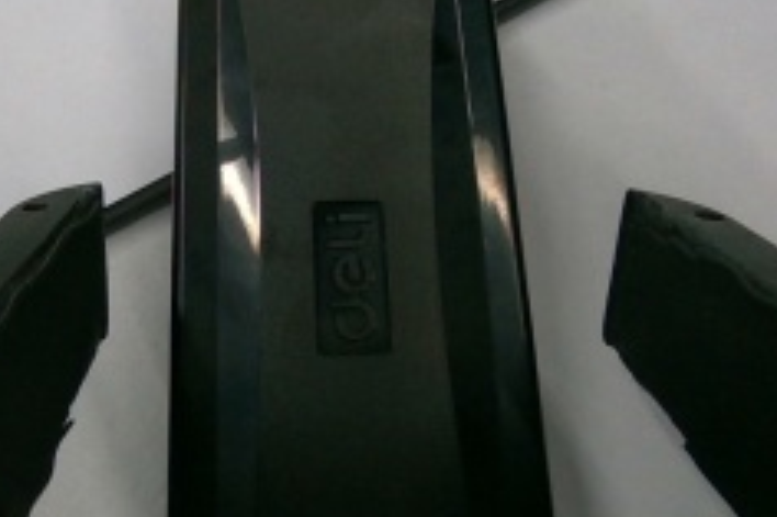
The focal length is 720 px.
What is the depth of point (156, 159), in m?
0.133
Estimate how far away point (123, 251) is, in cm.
12.9
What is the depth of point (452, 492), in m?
0.088
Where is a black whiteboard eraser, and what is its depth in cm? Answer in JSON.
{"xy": [347, 225], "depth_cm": 9.9}
